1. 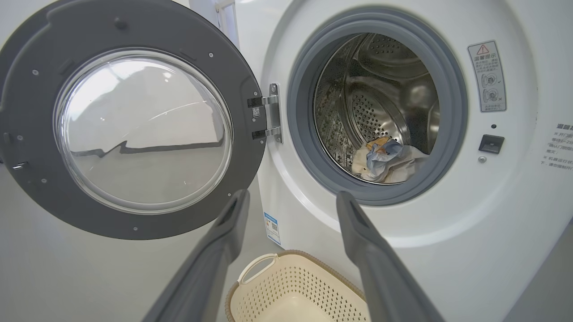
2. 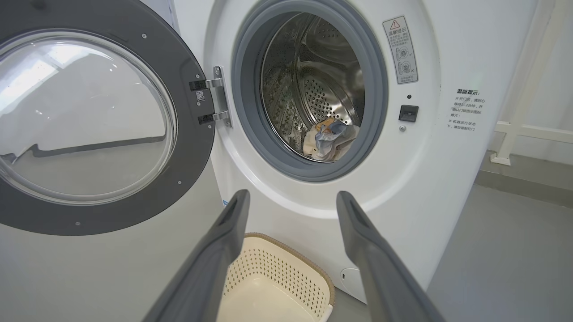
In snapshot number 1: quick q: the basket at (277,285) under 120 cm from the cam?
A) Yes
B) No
A) Yes
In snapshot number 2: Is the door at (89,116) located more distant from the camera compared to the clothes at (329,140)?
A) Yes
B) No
B) No
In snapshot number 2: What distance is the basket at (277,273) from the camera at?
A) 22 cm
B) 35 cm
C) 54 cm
C) 54 cm
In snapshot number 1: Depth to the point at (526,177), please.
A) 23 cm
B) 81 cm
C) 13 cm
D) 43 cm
A) 23 cm
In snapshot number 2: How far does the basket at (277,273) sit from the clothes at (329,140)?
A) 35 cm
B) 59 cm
A) 35 cm
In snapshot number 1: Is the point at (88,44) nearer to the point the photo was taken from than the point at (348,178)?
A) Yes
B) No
A) Yes
